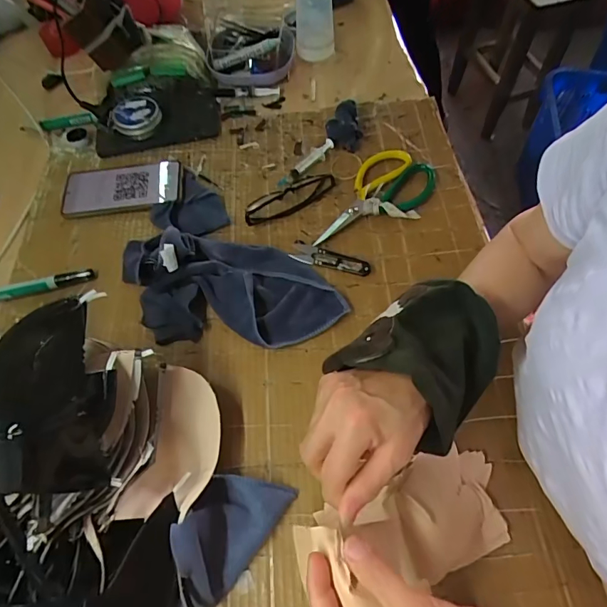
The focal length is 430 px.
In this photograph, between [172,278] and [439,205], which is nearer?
[172,278]

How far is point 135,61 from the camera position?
0.65 m

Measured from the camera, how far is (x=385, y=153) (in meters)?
0.61

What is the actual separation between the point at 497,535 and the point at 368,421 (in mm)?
201

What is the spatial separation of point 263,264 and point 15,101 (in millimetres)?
469

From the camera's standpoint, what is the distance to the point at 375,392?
31.1 cm

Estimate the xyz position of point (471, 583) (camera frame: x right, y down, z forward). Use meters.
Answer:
(0.144, 0.241, 0.372)

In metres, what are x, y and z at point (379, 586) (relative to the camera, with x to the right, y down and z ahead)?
(0.046, 0.173, 0.265)

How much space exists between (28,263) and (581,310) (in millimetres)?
606

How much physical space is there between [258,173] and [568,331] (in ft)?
1.50

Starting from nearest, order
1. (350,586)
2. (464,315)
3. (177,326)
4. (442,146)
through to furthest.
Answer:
(350,586) < (464,315) < (177,326) < (442,146)

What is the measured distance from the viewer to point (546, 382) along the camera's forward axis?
0.986 feet

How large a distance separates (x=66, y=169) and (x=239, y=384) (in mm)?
426

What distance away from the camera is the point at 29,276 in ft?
1.80

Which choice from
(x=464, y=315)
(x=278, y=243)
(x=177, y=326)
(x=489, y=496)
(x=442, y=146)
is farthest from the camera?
(x=442, y=146)

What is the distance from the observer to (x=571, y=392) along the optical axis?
0.28 meters

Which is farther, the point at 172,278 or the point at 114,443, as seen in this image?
the point at 172,278

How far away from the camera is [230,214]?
0.58 meters

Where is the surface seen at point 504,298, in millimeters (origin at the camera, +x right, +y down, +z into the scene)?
(186, -5, 399)

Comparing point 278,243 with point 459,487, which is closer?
point 459,487

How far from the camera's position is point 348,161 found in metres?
0.62

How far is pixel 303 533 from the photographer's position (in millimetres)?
358

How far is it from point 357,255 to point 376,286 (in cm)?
4.7
